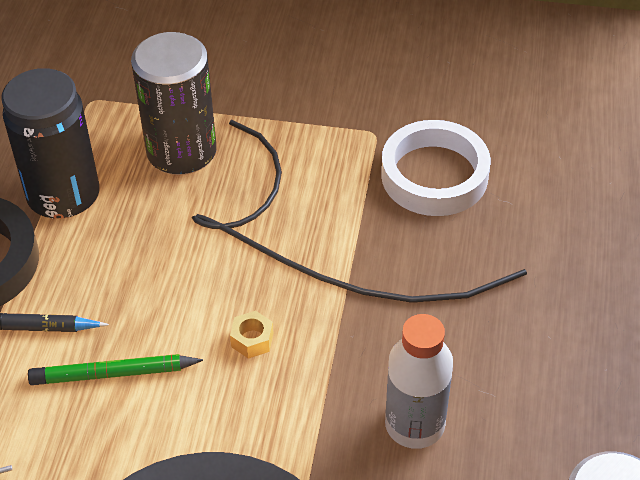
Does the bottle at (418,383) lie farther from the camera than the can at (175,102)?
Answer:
nope
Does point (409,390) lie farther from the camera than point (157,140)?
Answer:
nope
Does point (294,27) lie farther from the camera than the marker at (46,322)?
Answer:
yep
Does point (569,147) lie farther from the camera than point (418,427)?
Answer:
yep
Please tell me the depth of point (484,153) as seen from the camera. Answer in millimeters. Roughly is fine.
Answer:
approx. 1146mm
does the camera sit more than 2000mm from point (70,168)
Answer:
nope
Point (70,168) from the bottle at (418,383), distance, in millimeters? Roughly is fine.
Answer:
approx. 372mm
